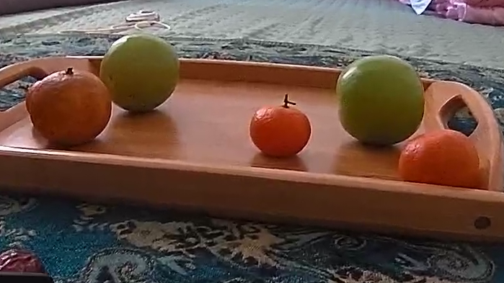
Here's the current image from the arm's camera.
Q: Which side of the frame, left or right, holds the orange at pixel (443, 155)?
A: right
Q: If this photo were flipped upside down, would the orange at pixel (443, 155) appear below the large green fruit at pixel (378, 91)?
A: no
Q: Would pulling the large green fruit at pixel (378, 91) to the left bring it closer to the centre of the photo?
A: yes
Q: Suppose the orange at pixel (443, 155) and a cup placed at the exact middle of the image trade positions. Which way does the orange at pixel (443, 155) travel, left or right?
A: left
